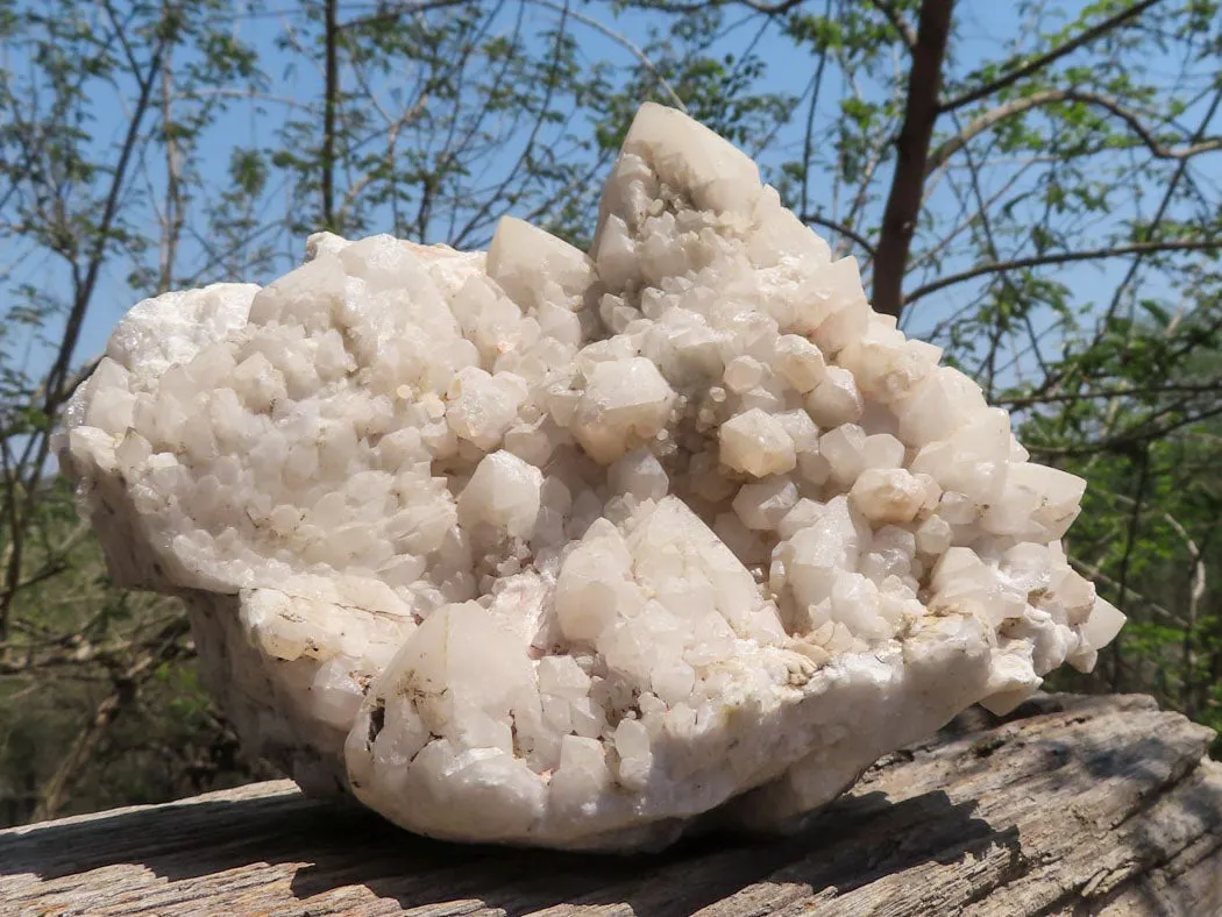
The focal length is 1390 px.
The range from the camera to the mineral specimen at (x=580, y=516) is 30.7 cm.
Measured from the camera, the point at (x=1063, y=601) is 30.8 cm away.
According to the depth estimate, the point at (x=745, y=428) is 29.8 cm from the camera.
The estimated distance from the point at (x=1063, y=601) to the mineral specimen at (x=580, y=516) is 10.8 cm.
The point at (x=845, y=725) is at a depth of 28.4 cm.
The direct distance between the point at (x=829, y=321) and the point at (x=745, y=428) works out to 3.4 cm.
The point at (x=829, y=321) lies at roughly 31.0 cm from the camera.
